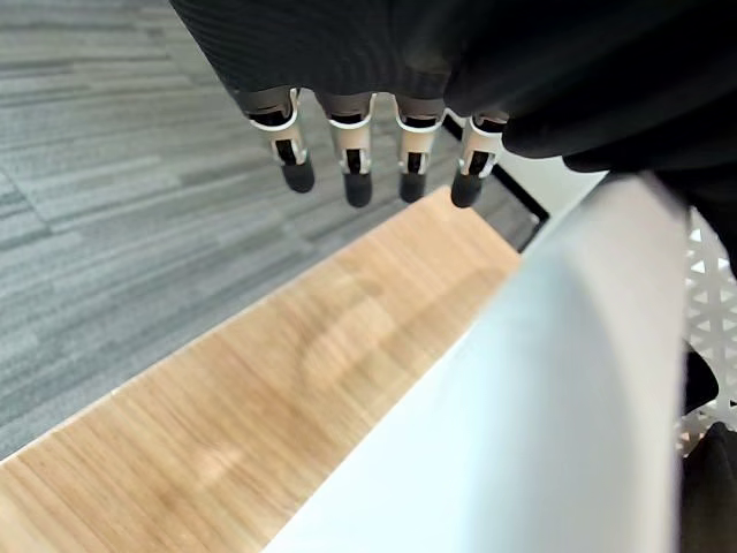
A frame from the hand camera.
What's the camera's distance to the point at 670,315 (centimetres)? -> About 6.9cm from the camera.
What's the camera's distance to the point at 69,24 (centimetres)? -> About 78.6cm from the camera.
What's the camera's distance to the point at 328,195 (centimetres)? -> About 86.8cm from the camera.
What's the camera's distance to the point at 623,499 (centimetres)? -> About 5.1cm from the camera.
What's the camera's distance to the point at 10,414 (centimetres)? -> About 41.0cm from the camera.
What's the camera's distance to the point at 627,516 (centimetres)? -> About 5.0cm from the camera.
